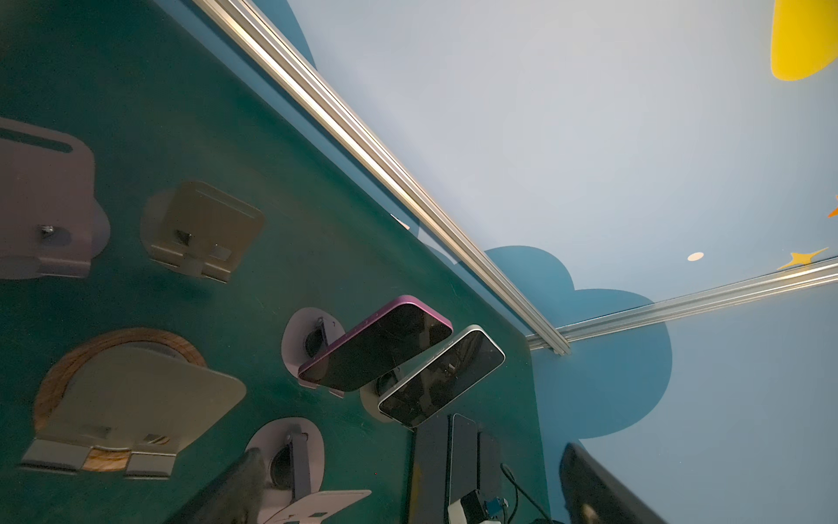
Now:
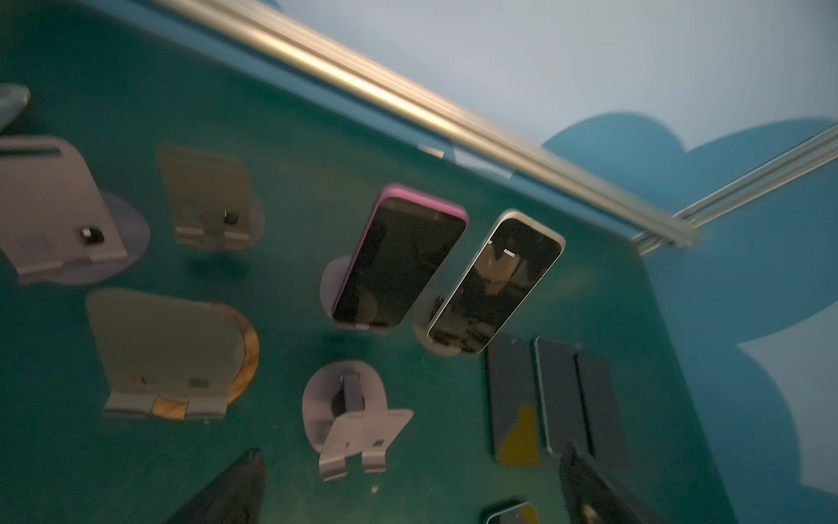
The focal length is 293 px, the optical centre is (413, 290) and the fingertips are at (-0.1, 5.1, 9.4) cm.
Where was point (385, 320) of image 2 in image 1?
[345, 386]
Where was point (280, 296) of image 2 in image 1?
[242, 337]
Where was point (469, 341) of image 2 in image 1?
[411, 417]
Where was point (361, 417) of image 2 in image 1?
[328, 494]
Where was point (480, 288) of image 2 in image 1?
[437, 378]
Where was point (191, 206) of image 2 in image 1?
[183, 229]
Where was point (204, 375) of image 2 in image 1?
[170, 433]
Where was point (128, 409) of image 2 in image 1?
[54, 464]
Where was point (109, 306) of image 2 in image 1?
[125, 363]
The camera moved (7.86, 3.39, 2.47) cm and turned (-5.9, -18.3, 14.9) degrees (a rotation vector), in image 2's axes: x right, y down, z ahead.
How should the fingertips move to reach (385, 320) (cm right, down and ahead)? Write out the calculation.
Match in image 1: (345, 386)
Lens distortion: small
Without the rotation = (345, 386) rotated by (5.9, 18.3, -14.9) degrees = (462, 355)
Shift in x = 462 - 385 = 77 px
Pixels from centre = 462 - 413 = 49 px
Depth = (focal length * move right - pixels from centre * move ahead) / shift = (293 * 7.86 - 49 * 2.47) / 77 = (2302.98 - 121.03) / 77 = 2181.95 / 77 = 28.3 cm
Right of the camera ~ -2.7 cm
Down from the camera ~ 2.6 cm
From the fingertips = (right, down, depth) - fingertips = (-2.7, 2.6, 28.3) - (-0.1, 5.1, 9.4) = (-2.6, -2.5, 18.9) cm
Would the fingertips close on that exact spot? no
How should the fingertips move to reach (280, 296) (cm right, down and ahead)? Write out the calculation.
Match in image 1: (242, 337)
Lens distortion: small
Without the rotation = (242, 337) rotated by (5.9, 18.3, -14.9) degrees = (363, 329)
Shift in x = 363 - 280 = 83 px
Pixels from centre = 363 - 413 = -50 px
Depth = (focal length * move right - pixels from centre * move ahead) / shift = (293 * 7.86 - (-50) * 2.47) / 83 = (2302.98 - (-123.5)) / 83 = 2426.48 / 83 = 29.2 cm
Right of the camera = (x - centre x) * depth / focal length = (280 - 413) * 29.2 / 293 = -13.3 cm
Down from the camera = (y - centre y) * depth / focal length = (296 - 290) * 29.2 / 293 = 0.6 cm
From the fingertips = (right, down, depth) - fingertips = (-13.3, 0.6, 29.2) - (-0.1, 5.1, 9.4) = (-13.2, -4.5, 19.8) cm
Would the fingertips close on that exact spot? no
